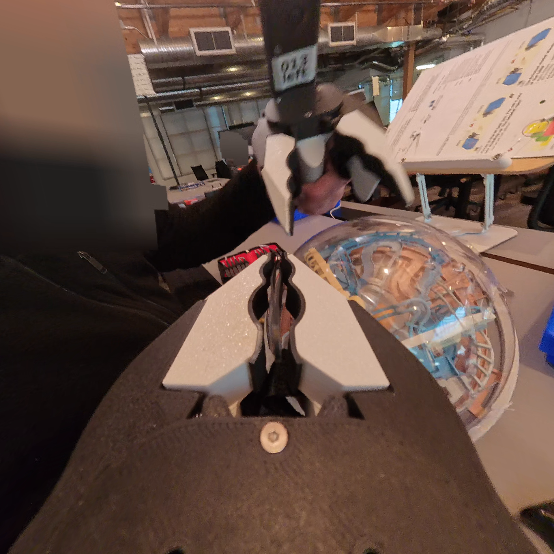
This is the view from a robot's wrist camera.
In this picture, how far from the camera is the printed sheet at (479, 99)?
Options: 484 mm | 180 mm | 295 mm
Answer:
484 mm
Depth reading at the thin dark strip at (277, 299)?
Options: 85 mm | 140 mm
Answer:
140 mm
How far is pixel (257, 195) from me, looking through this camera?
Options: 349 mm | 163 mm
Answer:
349 mm
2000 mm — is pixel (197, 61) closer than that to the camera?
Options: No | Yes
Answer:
No
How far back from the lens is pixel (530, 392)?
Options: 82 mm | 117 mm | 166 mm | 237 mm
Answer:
237 mm
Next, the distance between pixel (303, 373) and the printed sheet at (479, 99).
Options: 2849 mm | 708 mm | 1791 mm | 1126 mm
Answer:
708 mm
